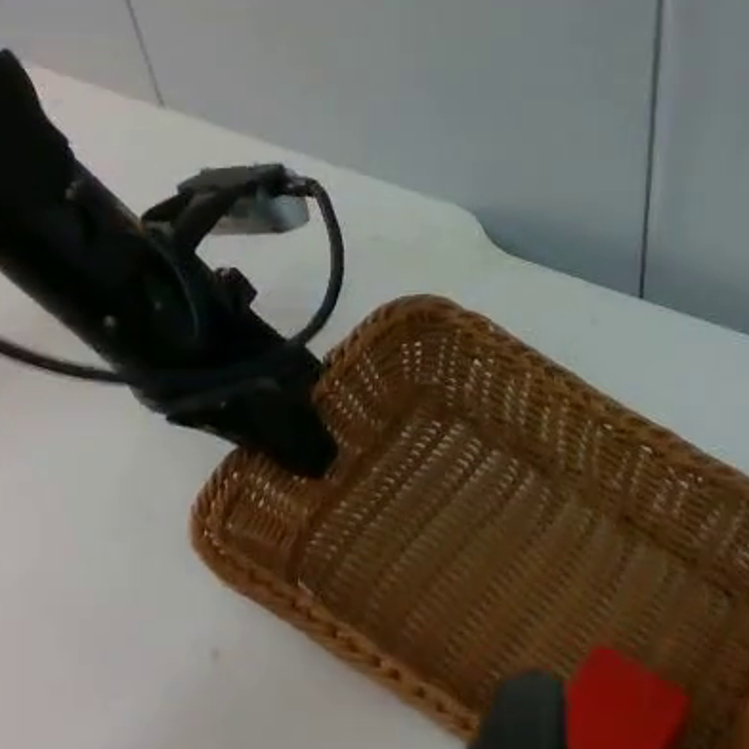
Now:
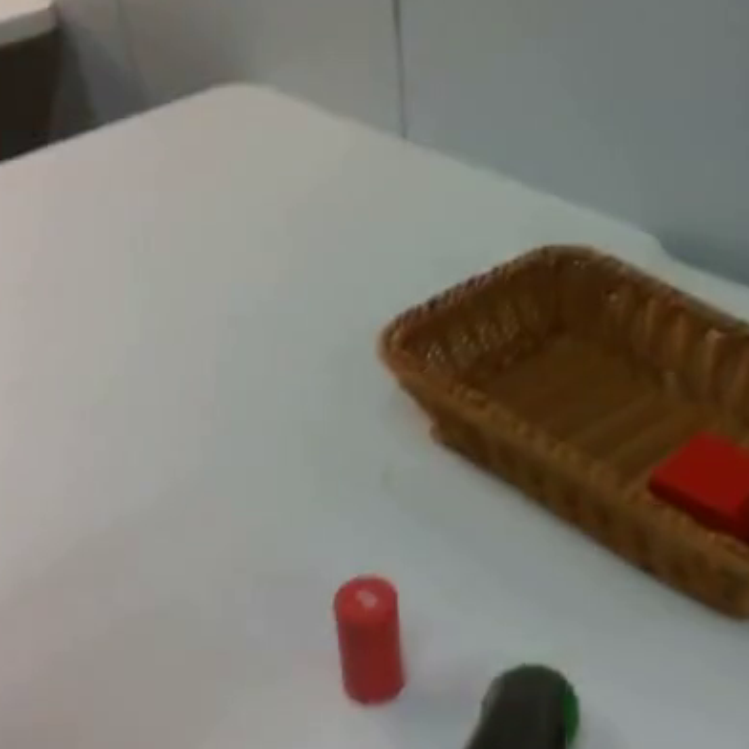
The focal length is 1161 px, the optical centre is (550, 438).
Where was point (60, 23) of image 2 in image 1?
out of view
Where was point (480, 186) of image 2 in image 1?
hidden
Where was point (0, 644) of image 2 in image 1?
out of view
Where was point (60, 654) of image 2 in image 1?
out of view
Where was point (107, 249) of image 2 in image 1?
out of view
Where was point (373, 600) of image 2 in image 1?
out of view
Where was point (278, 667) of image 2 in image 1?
out of view
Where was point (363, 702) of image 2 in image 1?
out of view
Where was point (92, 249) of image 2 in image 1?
out of view
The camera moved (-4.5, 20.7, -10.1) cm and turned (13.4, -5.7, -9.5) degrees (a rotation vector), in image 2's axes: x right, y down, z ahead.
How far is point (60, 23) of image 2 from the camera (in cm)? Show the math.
Match in image 1: out of view, so can't triangulate
Depth by eye ≈ 132.3 cm
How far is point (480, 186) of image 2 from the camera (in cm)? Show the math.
Match in image 1: hidden, so can't triangulate
Depth by eye ≈ 100.2 cm
